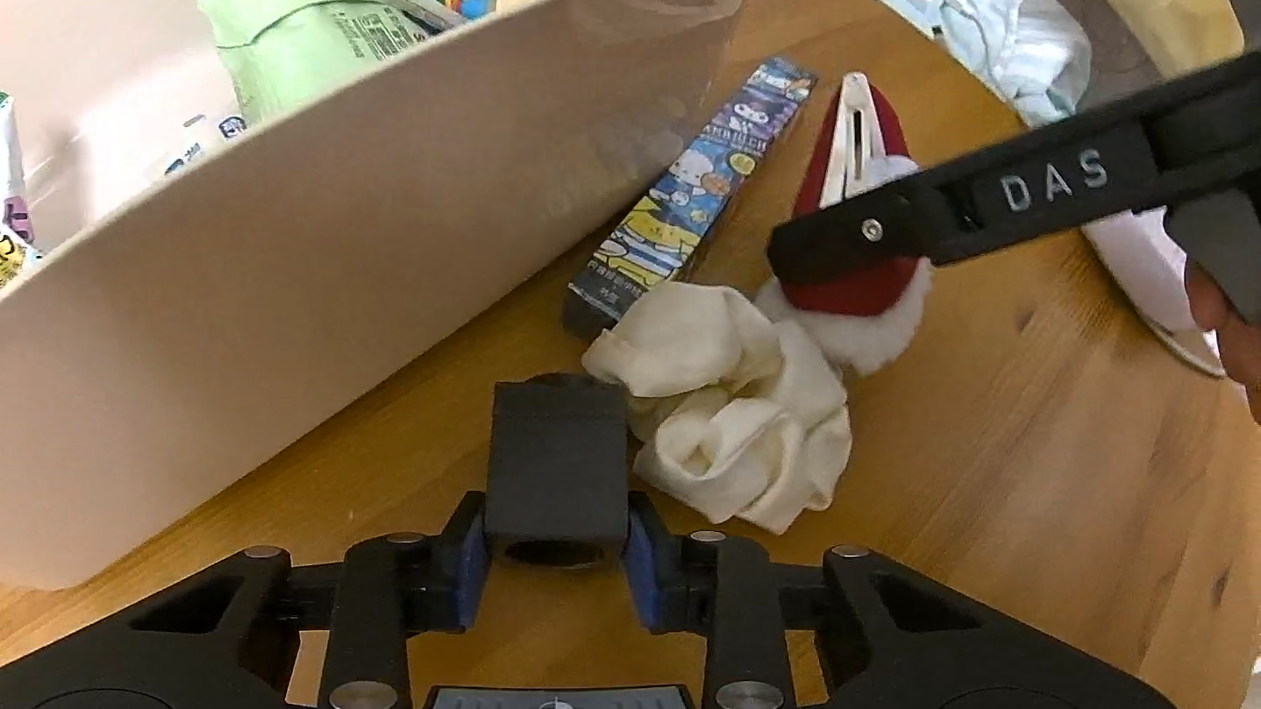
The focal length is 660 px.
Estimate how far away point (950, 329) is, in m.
0.23
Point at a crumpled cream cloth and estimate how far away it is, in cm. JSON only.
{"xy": [735, 409], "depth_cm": 15.9}
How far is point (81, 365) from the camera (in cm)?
9.0
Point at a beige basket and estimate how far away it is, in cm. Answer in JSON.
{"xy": [350, 267], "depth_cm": 12.8}
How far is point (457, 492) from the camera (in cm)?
18.7
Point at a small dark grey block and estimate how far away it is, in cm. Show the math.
Position in the image: (559, 469)
Endpoints: (489, 459), (626, 463)
Size in the image = √((626 - 489)² + (463 - 459)²) = 137 px
Real size ≈ 2.8 cm
Distance from the camera = focal length × real size / size in the image = 660 × 2.8 / 137 = 13.5 cm
